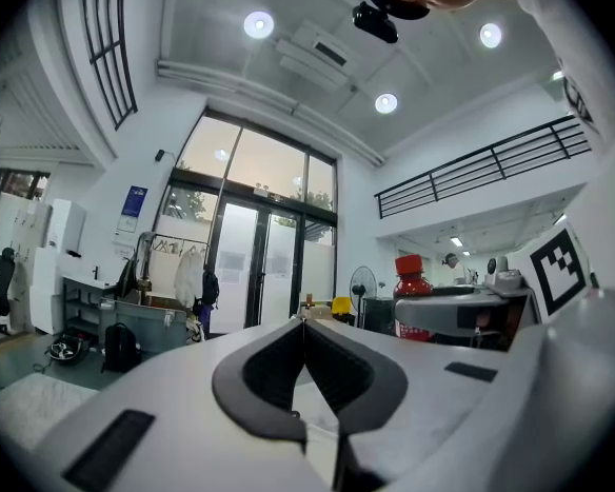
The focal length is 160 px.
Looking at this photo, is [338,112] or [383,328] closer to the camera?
[383,328]

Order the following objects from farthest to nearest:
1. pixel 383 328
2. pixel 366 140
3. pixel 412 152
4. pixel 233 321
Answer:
1. pixel 366 140
2. pixel 412 152
3. pixel 383 328
4. pixel 233 321

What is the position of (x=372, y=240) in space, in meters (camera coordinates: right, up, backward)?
(1.711, 0.134, -4.055)

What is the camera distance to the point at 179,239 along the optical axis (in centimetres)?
188.3

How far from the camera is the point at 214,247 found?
237.9 centimetres

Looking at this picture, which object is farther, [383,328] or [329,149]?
[329,149]

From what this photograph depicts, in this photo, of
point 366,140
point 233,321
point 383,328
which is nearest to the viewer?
point 233,321

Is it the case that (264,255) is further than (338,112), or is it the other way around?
(338,112)

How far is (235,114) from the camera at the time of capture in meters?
2.753

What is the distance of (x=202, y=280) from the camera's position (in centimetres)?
192.8

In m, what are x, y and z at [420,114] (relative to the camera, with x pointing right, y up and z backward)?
(3.125, 3.566, -3.052)

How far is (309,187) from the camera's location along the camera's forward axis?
3661 mm

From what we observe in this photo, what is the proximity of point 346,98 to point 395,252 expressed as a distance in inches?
184.29

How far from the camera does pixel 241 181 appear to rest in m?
2.767

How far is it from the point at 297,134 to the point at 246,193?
2119 millimetres

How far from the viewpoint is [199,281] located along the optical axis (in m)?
1.879

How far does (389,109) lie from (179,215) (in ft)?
16.026

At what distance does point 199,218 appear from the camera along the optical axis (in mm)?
2305

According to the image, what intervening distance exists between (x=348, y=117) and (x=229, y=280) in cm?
526.3

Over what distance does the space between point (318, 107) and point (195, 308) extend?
536.9 centimetres

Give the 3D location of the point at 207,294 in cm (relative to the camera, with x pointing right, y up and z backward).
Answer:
(-134.7, -66.8, -191.2)

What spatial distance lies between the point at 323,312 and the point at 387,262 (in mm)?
2552

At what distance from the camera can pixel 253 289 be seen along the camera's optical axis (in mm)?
2633
